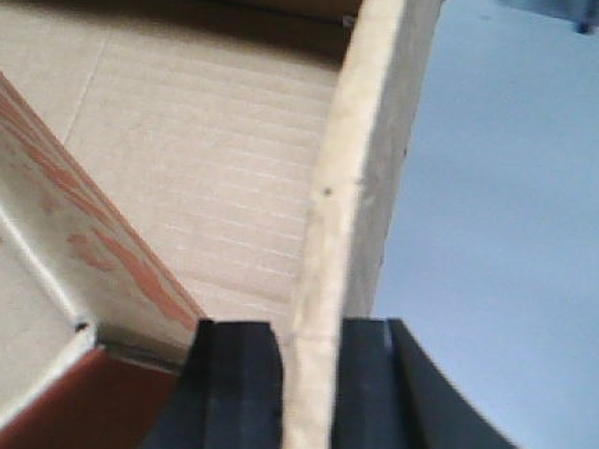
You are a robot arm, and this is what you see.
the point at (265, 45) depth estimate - 301 mm.
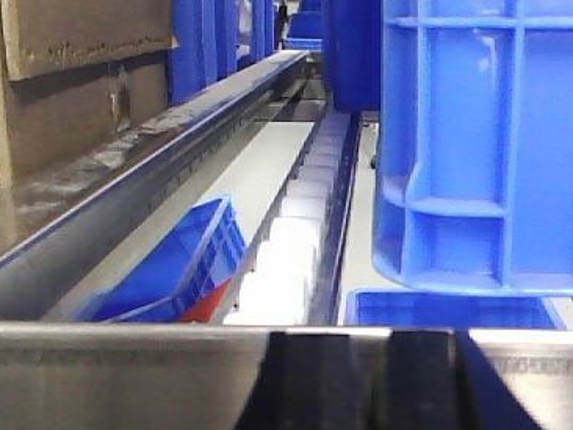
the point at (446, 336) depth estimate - 109 mm.
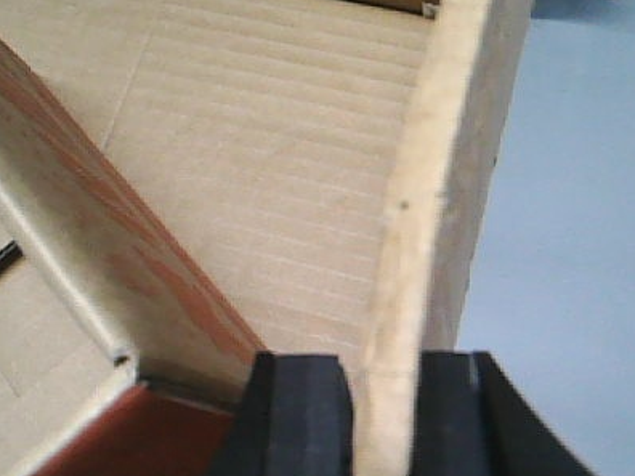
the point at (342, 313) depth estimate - 302 mm.
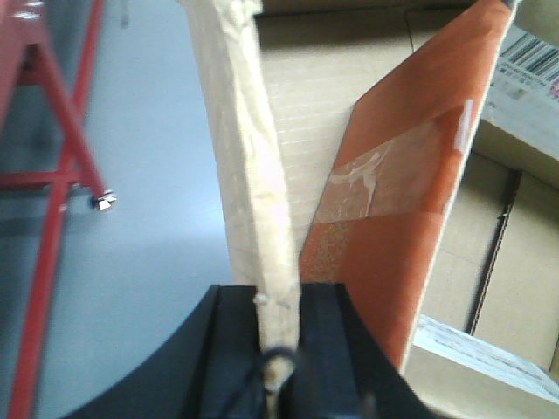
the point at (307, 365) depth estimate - 81 mm.
